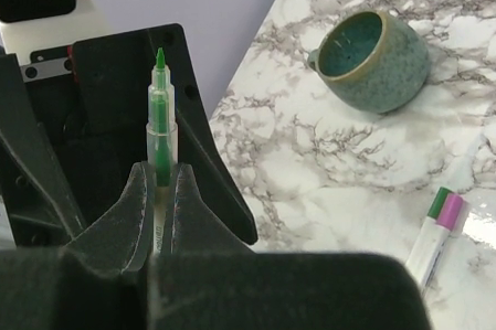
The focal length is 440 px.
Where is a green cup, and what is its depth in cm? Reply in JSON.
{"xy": [372, 61], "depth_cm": 43.3}
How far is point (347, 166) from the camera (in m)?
0.506
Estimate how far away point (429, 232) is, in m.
0.377
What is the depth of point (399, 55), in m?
0.435
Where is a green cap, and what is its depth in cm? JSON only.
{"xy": [443, 192], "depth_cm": 38.5}
